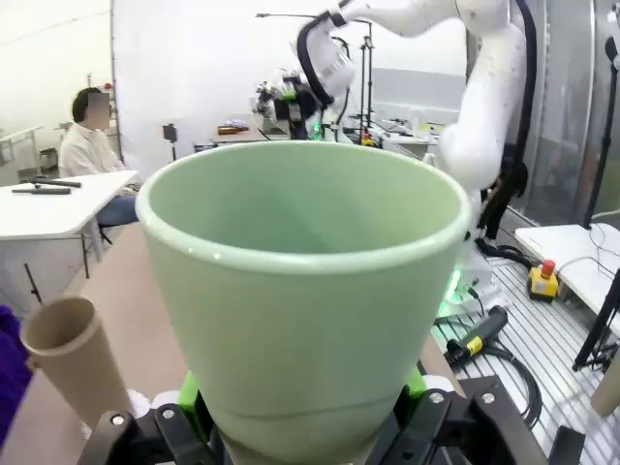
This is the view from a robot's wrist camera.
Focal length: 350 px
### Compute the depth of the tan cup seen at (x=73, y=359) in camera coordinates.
24.2cm

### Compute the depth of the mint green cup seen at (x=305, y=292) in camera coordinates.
5.5cm

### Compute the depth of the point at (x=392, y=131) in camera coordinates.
222.4cm

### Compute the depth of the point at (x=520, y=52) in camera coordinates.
51.4cm

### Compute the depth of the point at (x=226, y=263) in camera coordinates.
5.4cm

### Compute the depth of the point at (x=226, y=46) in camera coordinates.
264.1cm

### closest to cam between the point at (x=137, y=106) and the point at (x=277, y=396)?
The point at (x=277, y=396)

